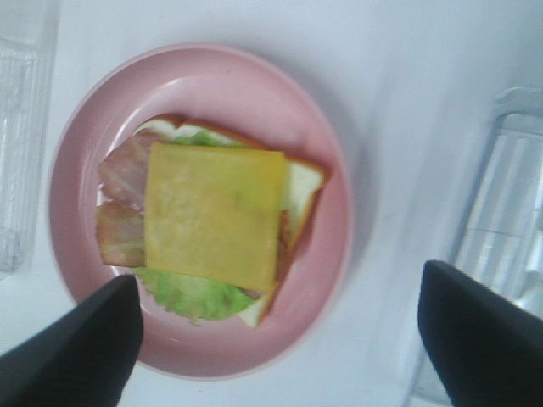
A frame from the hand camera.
I'm trying to figure out if the point at (388, 188) or the point at (47, 84) is closer to the camera. Which?
The point at (388, 188)
Is the point at (242, 184) less than 20cm from the camera?
Nope
What's the z-distance of the point at (24, 212) from the camera in cm? No need to be exact.
33cm
How far is it from the point at (243, 89) over to the point at (47, 84) in cm? No need to be exact.
15cm
What's the range from the camera to the point at (361, 41) in cm? No need to be exact.
25cm
does the point at (97, 26) exceed 10cm in distance from the camera
Yep
Say the depth of the point at (243, 89). Measure in cm. No need to be exact.
26cm
